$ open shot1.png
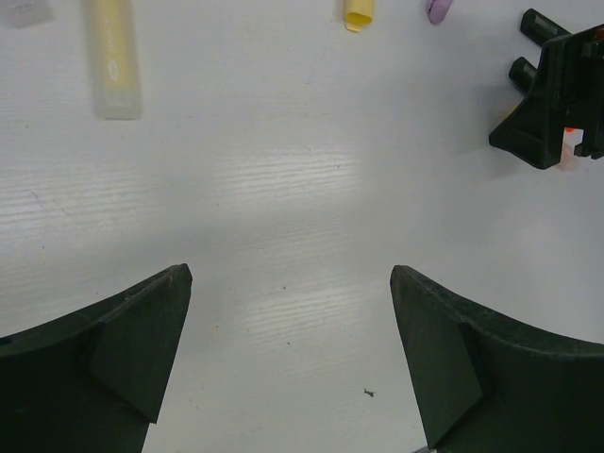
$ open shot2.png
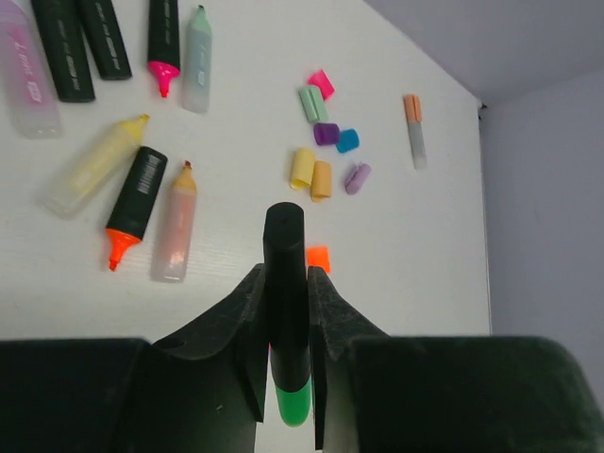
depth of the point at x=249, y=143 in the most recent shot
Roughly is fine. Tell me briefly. The depth is 0.37 metres.
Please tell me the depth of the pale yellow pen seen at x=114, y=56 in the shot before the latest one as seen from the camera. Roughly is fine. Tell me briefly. About 0.24 metres.
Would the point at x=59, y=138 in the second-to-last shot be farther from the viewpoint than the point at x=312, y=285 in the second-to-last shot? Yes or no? no
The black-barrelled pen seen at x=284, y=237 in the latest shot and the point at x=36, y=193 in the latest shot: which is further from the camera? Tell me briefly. Farther: the point at x=36, y=193 in the latest shot
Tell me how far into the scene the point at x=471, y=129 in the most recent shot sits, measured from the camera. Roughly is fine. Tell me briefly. Its depth is about 0.75 metres.
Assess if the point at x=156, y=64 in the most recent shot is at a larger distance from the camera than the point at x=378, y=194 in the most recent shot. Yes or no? no
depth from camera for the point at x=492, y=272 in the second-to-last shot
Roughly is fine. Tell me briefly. 0.38 metres or so.
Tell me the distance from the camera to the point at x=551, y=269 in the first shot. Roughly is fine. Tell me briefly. The depth is 0.42 metres.
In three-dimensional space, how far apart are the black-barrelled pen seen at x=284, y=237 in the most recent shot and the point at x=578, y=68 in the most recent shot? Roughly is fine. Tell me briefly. Around 0.83 metres, point to point.
